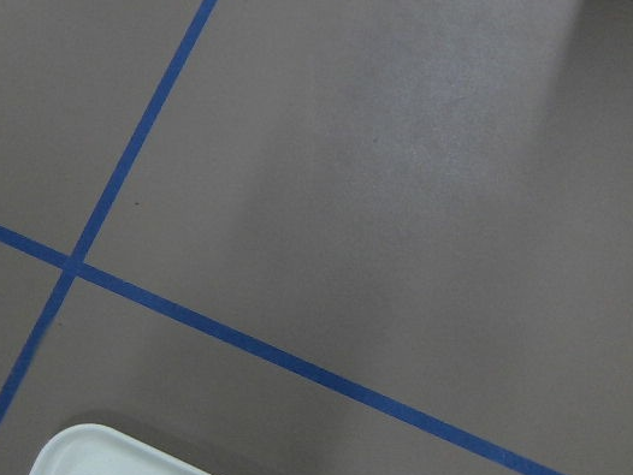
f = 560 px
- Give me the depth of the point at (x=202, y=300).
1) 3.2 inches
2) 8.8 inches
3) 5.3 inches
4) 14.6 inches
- 4
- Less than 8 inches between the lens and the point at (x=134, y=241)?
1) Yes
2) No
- 2
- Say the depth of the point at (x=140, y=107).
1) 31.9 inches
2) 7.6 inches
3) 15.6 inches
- 3
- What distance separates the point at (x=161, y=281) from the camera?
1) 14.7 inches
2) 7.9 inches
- 1
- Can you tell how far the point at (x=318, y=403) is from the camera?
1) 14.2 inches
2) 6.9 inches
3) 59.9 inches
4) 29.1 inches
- 1
